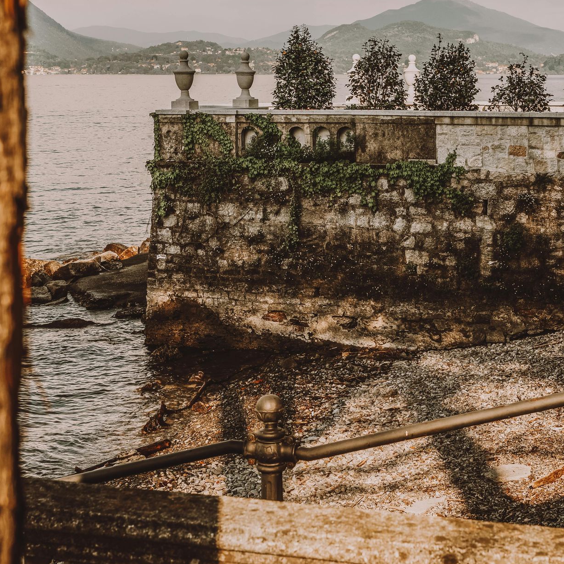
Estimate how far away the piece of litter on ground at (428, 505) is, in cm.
679.7
